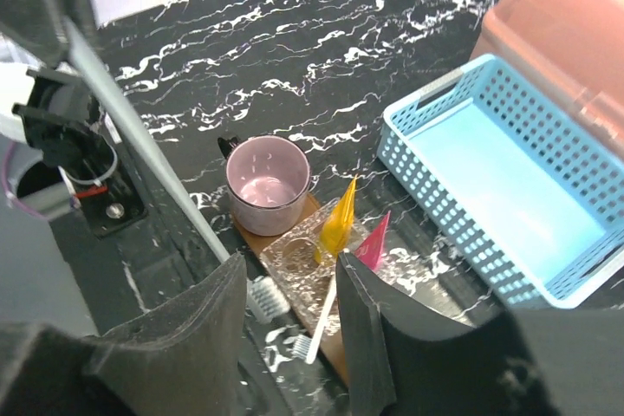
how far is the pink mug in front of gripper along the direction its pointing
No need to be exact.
25 centimetres
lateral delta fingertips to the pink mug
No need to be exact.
left: 3 centimetres
